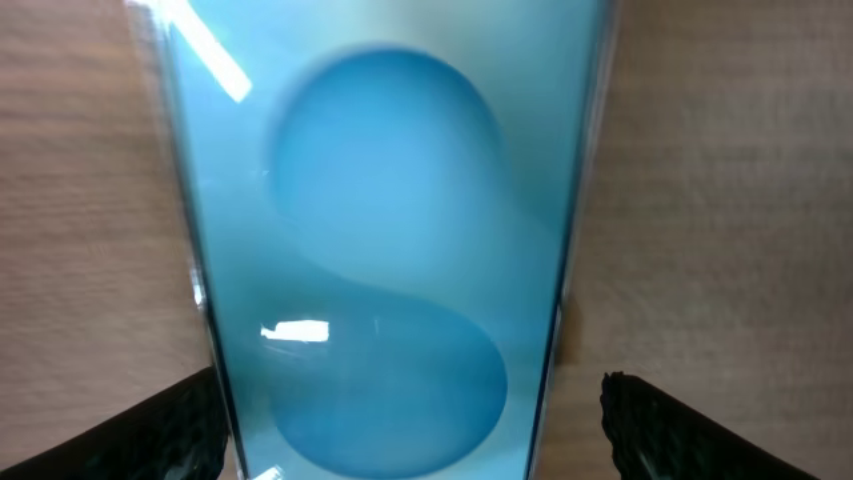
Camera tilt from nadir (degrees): 23°
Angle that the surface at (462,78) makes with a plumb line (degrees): 87°
